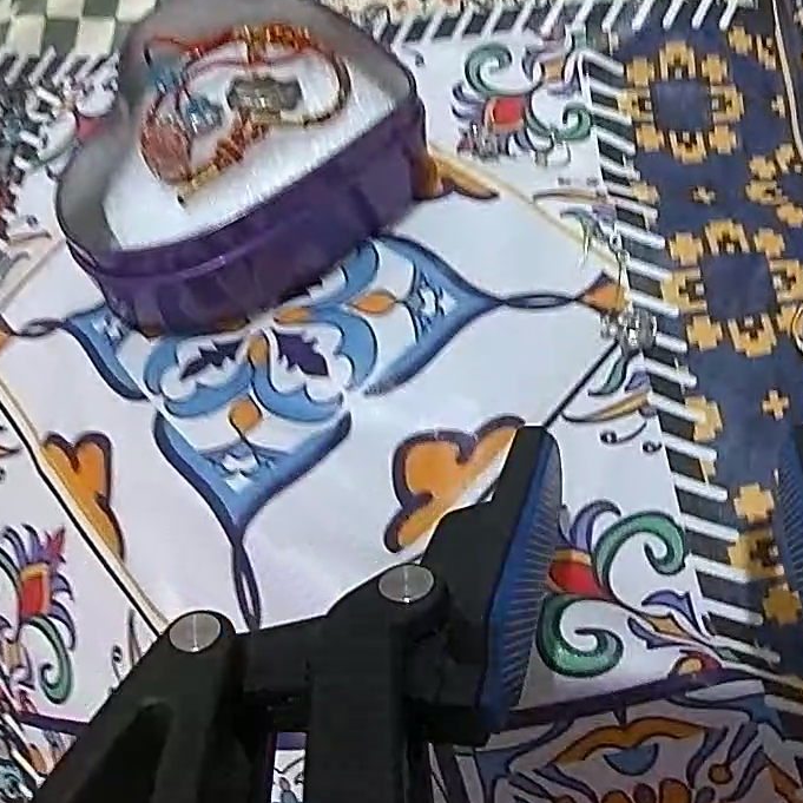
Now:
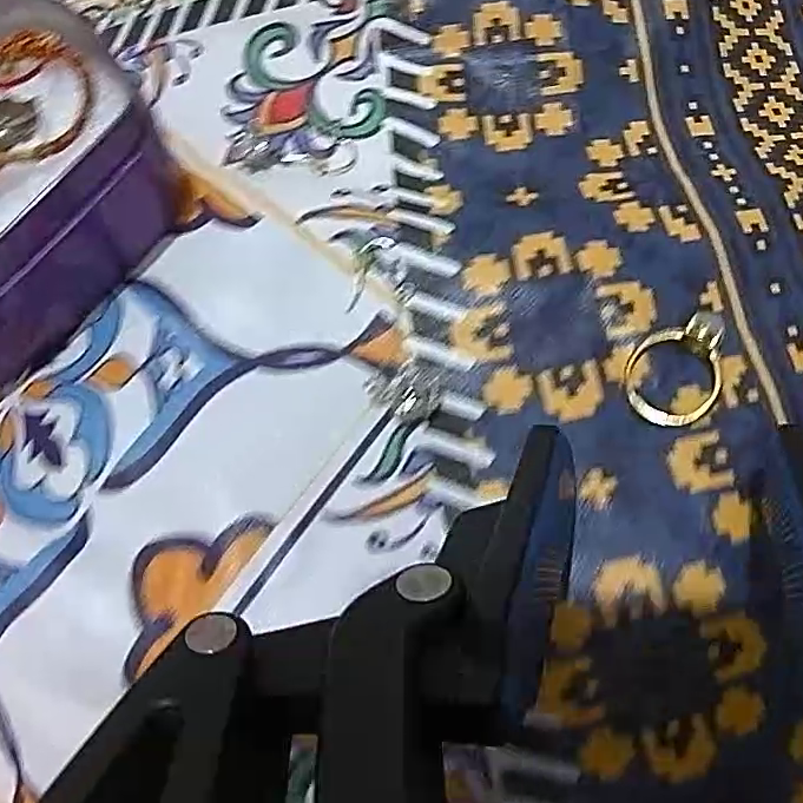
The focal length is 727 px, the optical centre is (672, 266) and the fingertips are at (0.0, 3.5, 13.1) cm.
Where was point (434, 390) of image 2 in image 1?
[651, 329]
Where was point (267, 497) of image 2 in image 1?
[515, 403]
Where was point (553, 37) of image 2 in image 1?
[721, 75]
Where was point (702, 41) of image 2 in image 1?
out of view
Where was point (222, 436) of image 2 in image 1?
[475, 357]
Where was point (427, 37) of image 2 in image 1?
[621, 67]
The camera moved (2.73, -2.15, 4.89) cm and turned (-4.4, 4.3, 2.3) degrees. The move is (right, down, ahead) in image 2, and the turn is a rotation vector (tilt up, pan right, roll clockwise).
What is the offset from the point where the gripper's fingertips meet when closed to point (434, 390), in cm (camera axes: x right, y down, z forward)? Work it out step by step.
In image 1: (651, 329)
Lens distortion: small
Without the rotation = (651, 329) rotated by (4.4, -4.3, -2.3) degrees = (598, 275)
Shift in x = 598 - 434 = 164 px
Pixels from centre = 598 - 672 = -74 px
Depth = (focal length * move right - pixels from centre * move ahead) / shift = (727 * 2.73 - (-74) * 4.89) / 164 = (1984.71 - (-361.86)) / 164 = 2346.57 / 164 = 14.3 cm
Right of the camera: about -4.9 cm
Down from the camera: about 2.6 cm
Offset = (right, down, depth) - fingertips = (-4.9, 2.6, 14.3) - (0.0, 3.5, 13.1) = (-4.9, -0.9, 1.2) cm
Between the fingers? maybe
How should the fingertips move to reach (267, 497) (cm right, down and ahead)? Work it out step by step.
In image 1: (515, 403)
Lens distortion: too large to triangulate
Depth: about 11.3 cm
Right of the camera: about -7.4 cm
Down from the camera: about 4.2 cm
Offset = (right, down, depth) - fingertips = (-7.4, 4.2, 11.3) - (0.0, 3.5, 13.1) = (-7.4, 0.7, -1.8) cm
Between the fingers? no
